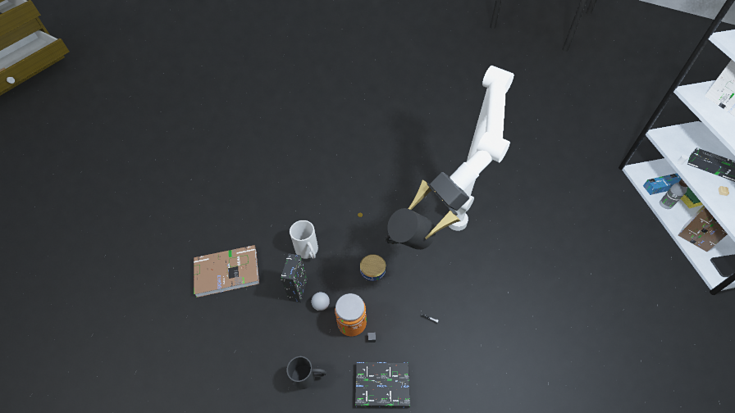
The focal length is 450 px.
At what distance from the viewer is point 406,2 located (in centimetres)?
247.6

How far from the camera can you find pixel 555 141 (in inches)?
71.71

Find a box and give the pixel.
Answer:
(294, 278)

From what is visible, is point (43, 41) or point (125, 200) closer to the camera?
point (125, 200)

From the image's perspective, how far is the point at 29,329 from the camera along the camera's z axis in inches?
54.87

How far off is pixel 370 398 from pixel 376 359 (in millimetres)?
117

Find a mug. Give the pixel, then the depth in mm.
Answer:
(301, 371), 1294 mm

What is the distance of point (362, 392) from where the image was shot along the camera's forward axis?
1239mm

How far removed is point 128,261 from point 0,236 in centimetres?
51.3

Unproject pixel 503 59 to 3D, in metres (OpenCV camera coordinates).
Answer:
(0.655, -0.710, 2.153)

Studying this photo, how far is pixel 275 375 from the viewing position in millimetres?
1293

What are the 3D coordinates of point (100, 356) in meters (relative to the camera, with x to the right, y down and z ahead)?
(-0.800, 0.451, 1.338)

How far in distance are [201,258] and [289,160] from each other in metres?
0.52

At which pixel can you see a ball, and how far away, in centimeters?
(320, 301), 136.9 centimeters

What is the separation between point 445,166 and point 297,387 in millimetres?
971

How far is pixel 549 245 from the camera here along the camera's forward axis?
5.021 ft

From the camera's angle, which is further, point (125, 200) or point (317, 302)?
point (125, 200)

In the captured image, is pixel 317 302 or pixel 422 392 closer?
pixel 422 392

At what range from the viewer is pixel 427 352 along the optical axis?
1322 mm

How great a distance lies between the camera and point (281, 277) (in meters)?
1.30
